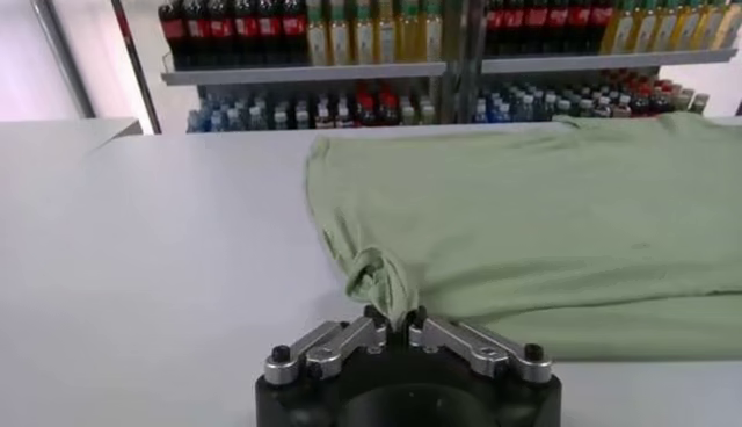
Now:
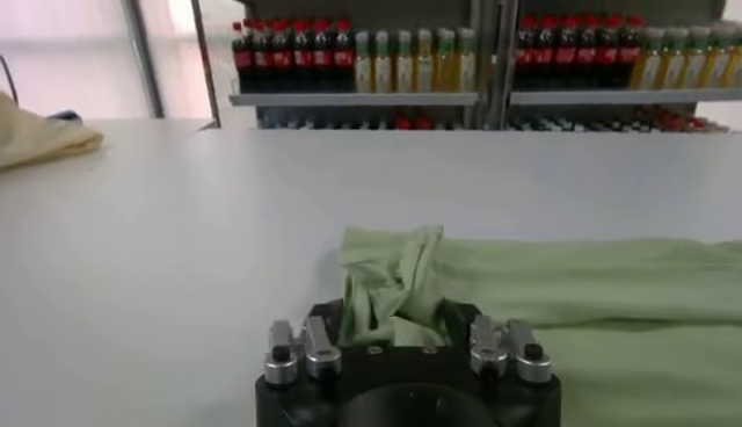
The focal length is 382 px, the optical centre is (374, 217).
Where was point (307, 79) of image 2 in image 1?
[253, 51]
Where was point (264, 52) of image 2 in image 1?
[199, 21]
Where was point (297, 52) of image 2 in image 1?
[238, 20]
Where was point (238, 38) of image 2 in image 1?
[165, 4]
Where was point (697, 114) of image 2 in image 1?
[661, 75]
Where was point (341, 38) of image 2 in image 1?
[289, 2]
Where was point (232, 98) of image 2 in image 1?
[166, 76]
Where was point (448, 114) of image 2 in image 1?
[413, 83]
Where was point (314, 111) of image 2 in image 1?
[265, 87]
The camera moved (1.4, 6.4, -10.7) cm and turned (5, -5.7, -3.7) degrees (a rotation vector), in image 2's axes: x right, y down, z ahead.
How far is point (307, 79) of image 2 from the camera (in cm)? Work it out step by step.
Match in image 1: (253, 51)
Lens distortion: small
Corrected for the turn = (253, 51) rotated by (-5, 5.7, 3.7) degrees = (306, 87)
Parallax in y = 87 - 79 = 8 px, too small to triangulate
Estimated depth ~ 130.6 cm
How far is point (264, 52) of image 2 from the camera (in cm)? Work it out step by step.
Match in image 1: (199, 21)
Lens distortion: small
Corrected for the turn = (199, 21) rotated by (-5, 5.7, 3.7) degrees = (260, 59)
Parallax in y = 59 - 52 = 7 px, too small to triangulate
Estimated depth ~ 125.3 cm
